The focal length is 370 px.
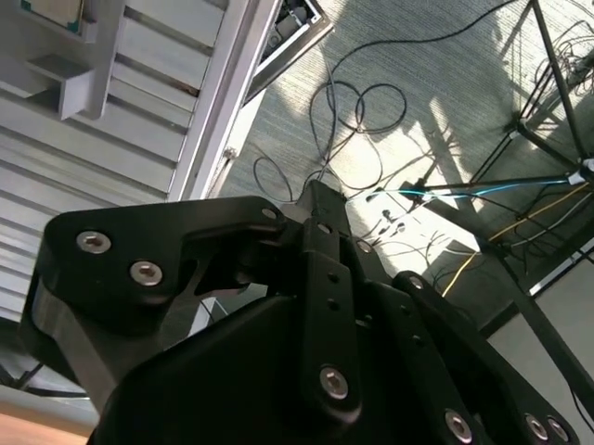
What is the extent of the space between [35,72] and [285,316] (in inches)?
14.58

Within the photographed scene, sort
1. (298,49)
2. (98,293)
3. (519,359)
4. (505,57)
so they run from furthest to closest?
(519,359) > (505,57) > (298,49) > (98,293)

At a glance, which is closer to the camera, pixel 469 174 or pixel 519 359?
pixel 469 174

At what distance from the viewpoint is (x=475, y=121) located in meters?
1.17

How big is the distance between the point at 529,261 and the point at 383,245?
1.911 ft

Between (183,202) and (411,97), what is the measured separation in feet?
3.87

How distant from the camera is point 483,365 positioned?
0.312 ft

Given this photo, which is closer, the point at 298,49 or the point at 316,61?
the point at 298,49

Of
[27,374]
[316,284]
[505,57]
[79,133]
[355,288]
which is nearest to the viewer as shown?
[316,284]

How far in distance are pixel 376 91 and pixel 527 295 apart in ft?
2.53

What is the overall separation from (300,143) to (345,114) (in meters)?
0.17

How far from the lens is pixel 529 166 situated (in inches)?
48.47

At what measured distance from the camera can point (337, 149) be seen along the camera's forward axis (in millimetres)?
1242

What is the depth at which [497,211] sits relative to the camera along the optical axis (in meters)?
1.33

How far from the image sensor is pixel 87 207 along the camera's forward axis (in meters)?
0.41

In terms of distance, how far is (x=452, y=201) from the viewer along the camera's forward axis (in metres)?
1.32

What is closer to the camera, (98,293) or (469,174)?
(98,293)

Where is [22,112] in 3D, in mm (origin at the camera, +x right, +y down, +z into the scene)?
(-267, -105, 355)

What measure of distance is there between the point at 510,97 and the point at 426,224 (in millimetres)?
498

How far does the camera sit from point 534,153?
3.962 feet

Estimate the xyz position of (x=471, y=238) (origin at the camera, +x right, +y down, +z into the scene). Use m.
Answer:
(0.632, 0.068, 1.311)

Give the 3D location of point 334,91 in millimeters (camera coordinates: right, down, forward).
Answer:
(121, -400, 1143)

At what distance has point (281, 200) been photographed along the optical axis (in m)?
1.35
